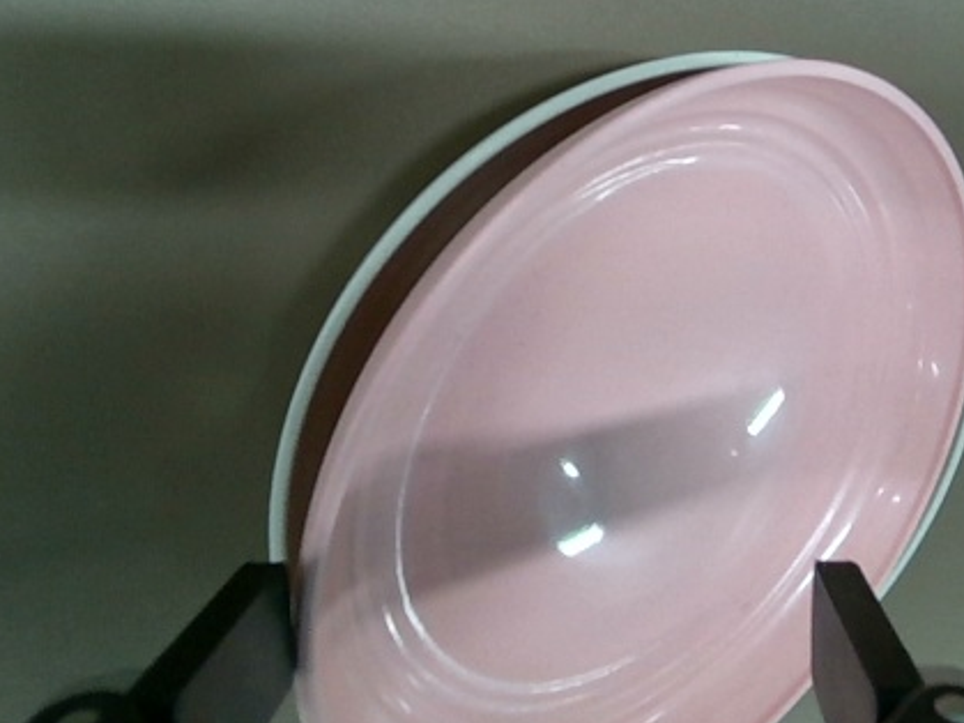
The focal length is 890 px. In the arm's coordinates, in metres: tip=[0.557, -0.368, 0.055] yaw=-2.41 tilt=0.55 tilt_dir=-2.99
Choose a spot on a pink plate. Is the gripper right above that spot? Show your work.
Pink plate: at (649, 440)
Spot straight below the gripper: (482, 470)
Gap right in the image ≈ 0.042 m
Gap up in the image ≈ -0.006 m (as if seen from straight overhead; perspective puts the point's pixel above the landing spot)
Image right, in the arm's axes = (cos(yaw), sin(yaw)) = (cos(-2.41), sin(-2.41)) = (-0.744, -0.668)
Image up, in the arm's axes = (-sin(yaw), cos(yaw)) = (0.668, -0.744)
Move = gap right × image right + gap up × image up = 0.042 × (-0.744, -0.668) + (-0.006) × (0.668, -0.744) = (-0.035, -0.024) m
Target = tip + move = (0.557, -0.368) + (-0.035, -0.024) = (0.522, -0.392) m
Distance to move = √((-0.035)² + (-0.024)²) = 0.042 m
Lined up (within 0.02 m)? 0.042 ≥ 0.02, so no
